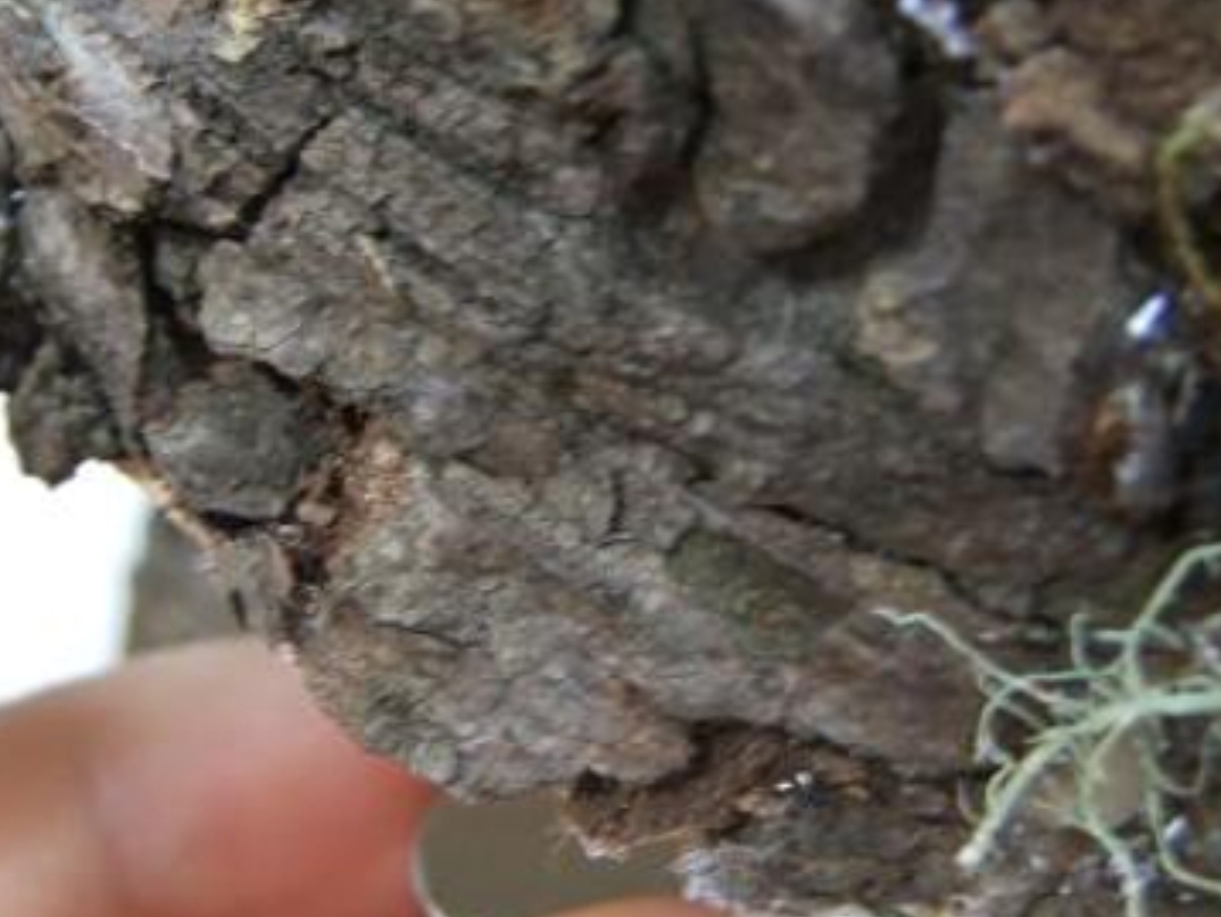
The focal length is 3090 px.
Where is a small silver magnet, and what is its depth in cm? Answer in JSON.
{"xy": [516, 870], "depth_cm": 12.2}
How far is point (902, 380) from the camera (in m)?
0.08
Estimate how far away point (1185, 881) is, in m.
0.08
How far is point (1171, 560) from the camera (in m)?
0.08
